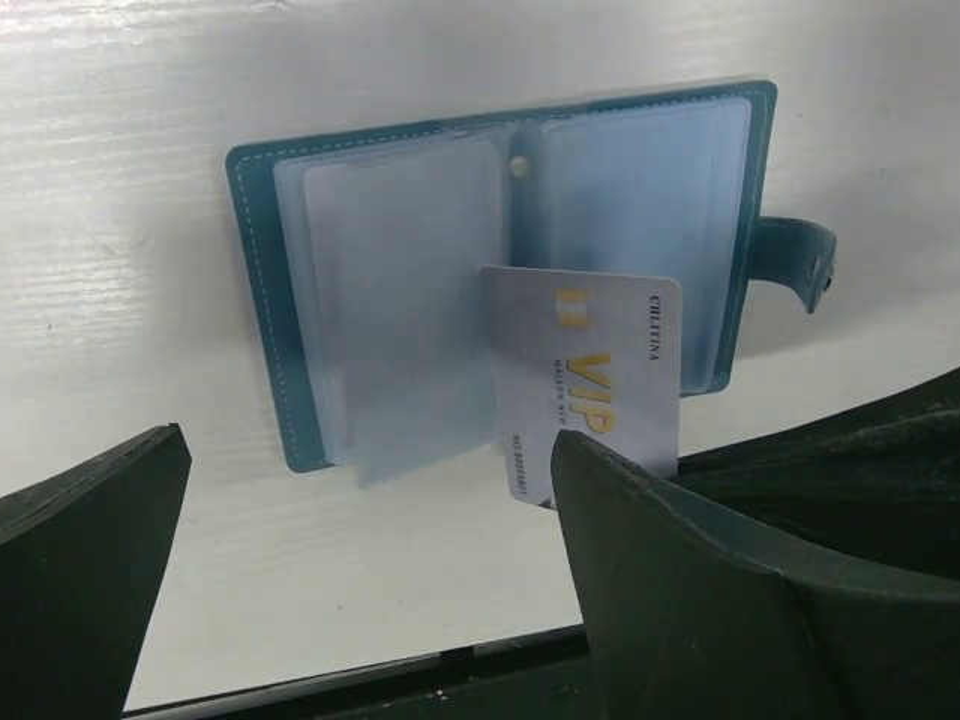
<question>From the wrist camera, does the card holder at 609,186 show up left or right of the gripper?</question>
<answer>Right</answer>
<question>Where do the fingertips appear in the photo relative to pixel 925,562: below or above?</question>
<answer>Above</answer>
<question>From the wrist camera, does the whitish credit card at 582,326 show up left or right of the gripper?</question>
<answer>Right</answer>
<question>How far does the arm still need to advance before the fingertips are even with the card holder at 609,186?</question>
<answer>~76 millimetres</answer>
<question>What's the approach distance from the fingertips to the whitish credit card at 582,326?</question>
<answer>~36 millimetres</answer>
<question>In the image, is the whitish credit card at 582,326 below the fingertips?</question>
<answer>No</answer>
